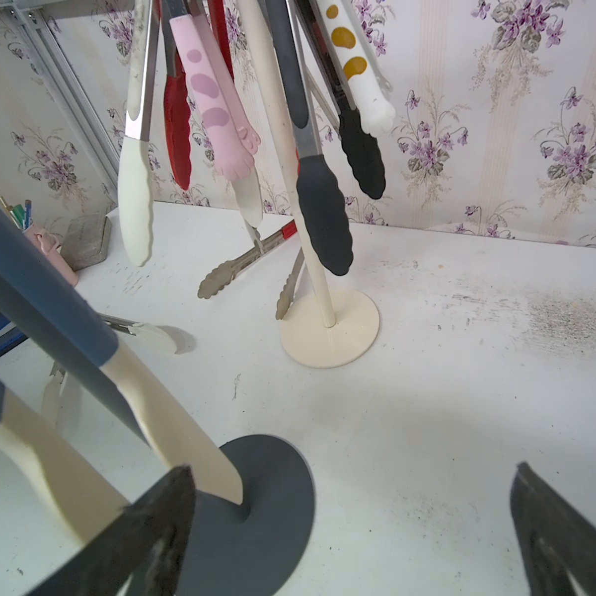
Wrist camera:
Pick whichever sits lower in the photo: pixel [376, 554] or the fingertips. Pixel [376, 554] is lower in the photo.
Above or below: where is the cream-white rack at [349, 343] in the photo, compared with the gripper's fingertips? The cream-white rack at [349, 343] appears above the gripper's fingertips in the photo.
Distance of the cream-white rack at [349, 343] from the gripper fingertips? 0.343 metres from the fingertips.
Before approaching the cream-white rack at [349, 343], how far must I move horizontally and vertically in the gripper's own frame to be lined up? You'd move 0.001 metres to the right and 0.160 metres down.
